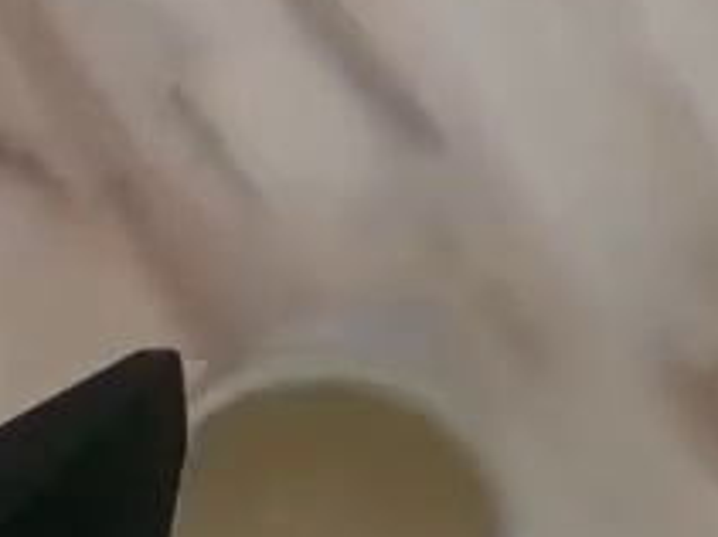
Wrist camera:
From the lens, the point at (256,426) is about 16.2 centimeters away.
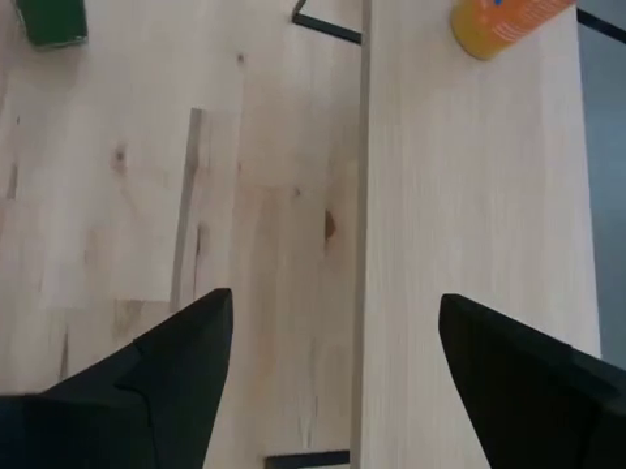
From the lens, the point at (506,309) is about 27.7 centimeters away.
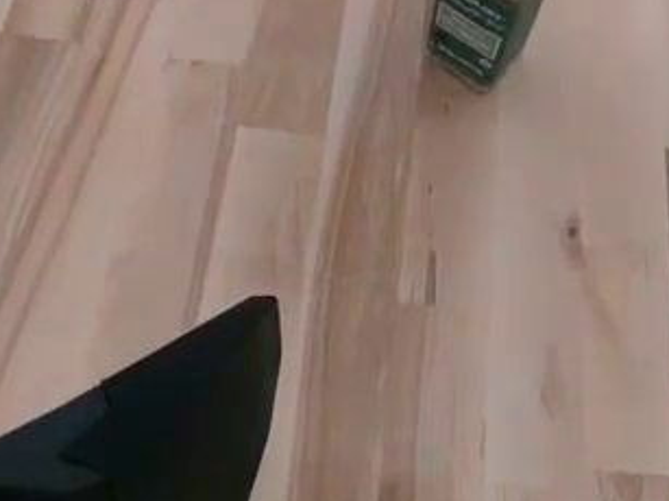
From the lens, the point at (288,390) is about 31.7 centimeters away.
